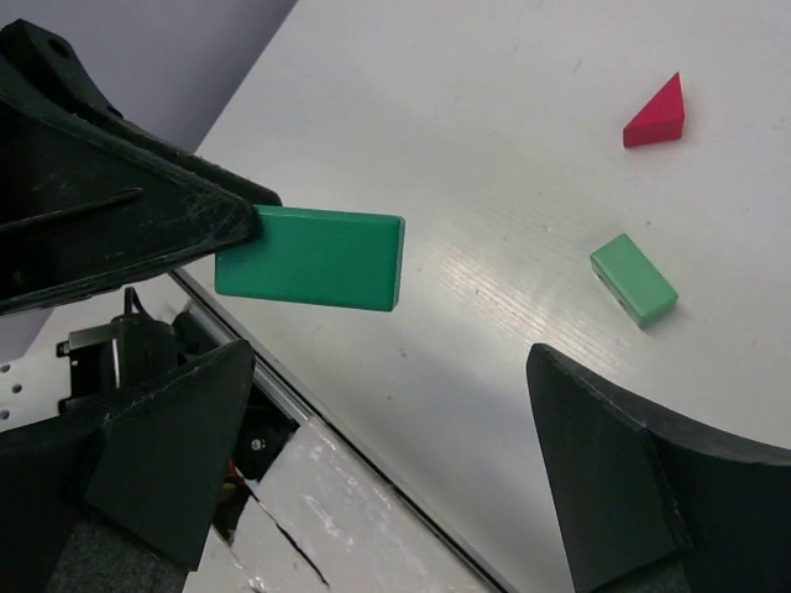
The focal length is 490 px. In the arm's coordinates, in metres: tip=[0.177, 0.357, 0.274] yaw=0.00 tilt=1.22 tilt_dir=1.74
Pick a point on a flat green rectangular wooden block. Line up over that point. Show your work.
Flat green rectangular wooden block: at (312, 258)
Going straight down, the gripper lands at: (542, 412)
Offset right in the image ~ -0.019 m
Offset up in the image ~ 0.029 m
Image right, in the arm's axes = (cos(yaw), sin(yaw)) = (cos(0.00), sin(0.00)) = (1.000, 0.000)
Image up, in the arm's axes = (-sin(yaw), cos(yaw)) = (0.000, 1.000)
Move = offset right * image right + offset up * image up = -0.019 * (1.000, 0.000) + 0.029 * (0.000, 1.000) = (-0.019, 0.029) m
Target = tip + move = (0.177, 0.357) + (-0.019, 0.029) = (0.158, 0.386) m
Distance to move = sqrt((-0.019)**2 + 0.029**2) = 0.035 m
Lined up before moving (within 0.02 m)? 0.035 >= 0.02, so no
